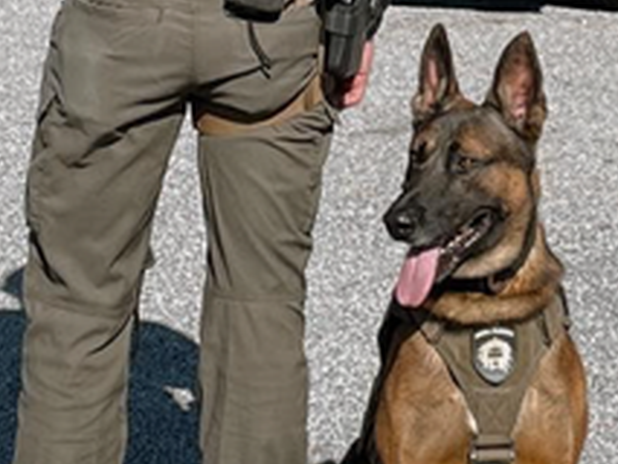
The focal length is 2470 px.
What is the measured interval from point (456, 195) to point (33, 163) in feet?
2.25

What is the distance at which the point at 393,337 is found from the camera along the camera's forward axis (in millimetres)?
4180

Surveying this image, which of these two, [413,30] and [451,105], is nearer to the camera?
[451,105]

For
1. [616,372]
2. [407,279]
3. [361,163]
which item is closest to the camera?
[407,279]

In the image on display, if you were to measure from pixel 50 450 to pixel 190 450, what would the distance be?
1336 mm

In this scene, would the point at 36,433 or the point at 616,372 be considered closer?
the point at 36,433

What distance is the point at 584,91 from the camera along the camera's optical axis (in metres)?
8.73

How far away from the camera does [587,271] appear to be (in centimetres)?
668

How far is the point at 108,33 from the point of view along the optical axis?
3913 mm

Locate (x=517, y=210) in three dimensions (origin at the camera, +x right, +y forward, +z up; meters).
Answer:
(0.34, 4.05, 0.04)

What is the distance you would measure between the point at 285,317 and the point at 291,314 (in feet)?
0.06

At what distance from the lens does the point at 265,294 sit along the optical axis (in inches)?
161

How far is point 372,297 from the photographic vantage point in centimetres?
651

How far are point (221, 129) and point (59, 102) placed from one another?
267 millimetres

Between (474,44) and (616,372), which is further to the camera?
(474,44)

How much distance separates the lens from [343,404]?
5723 mm

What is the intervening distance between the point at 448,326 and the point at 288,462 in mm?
370

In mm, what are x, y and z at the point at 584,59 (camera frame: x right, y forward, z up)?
(1037, 9239, 650)

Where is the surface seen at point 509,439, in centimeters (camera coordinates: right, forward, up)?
(33, 401, -34)

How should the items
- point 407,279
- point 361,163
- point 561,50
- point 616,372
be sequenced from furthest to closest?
point 561,50, point 361,163, point 616,372, point 407,279

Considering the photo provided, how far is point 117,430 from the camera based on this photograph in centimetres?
418

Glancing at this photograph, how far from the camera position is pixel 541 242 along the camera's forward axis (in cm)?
415

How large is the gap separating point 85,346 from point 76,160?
313mm
